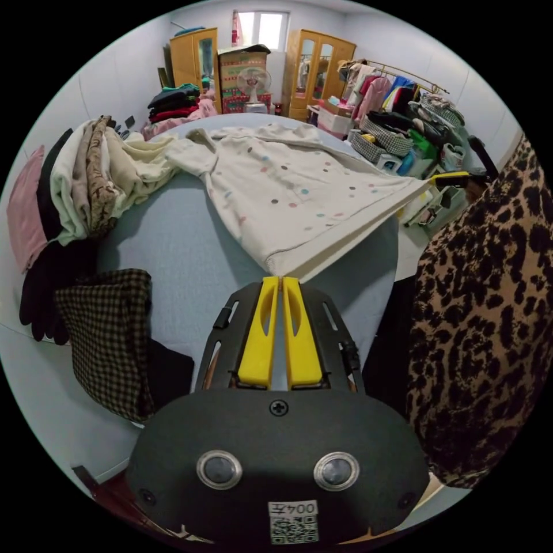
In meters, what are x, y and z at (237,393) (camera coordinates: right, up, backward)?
(-0.015, -0.041, -0.050)

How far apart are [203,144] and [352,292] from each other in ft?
2.32

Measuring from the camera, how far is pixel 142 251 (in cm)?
33.1

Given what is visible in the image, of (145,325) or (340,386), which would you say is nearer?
(340,386)

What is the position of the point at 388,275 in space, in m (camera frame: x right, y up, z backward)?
(0.283, 0.016, -0.363)

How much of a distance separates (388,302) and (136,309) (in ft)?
1.85

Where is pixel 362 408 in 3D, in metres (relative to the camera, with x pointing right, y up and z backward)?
(0.030, -0.046, -0.044)

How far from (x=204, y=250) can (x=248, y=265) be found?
0.363 feet

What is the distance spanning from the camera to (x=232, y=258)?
34.0cm

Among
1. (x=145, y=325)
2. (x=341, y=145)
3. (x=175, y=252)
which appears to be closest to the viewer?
(x=145, y=325)

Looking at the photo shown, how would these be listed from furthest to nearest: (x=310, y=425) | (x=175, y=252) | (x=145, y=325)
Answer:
1. (x=175, y=252)
2. (x=145, y=325)
3. (x=310, y=425)

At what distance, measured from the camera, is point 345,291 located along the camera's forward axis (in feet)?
1.10

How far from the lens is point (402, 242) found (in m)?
1.56

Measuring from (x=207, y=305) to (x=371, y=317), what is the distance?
351 mm

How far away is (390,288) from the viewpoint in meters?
0.35

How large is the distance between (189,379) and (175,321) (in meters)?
0.12

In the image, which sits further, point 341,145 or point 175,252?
point 341,145

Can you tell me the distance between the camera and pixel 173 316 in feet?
0.95

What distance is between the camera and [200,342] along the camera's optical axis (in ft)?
0.92

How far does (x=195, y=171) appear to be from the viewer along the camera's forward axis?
382 mm

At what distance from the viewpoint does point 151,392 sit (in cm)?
21.5

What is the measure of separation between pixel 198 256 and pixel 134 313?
18.4 centimetres

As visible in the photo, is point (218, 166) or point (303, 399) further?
point (218, 166)
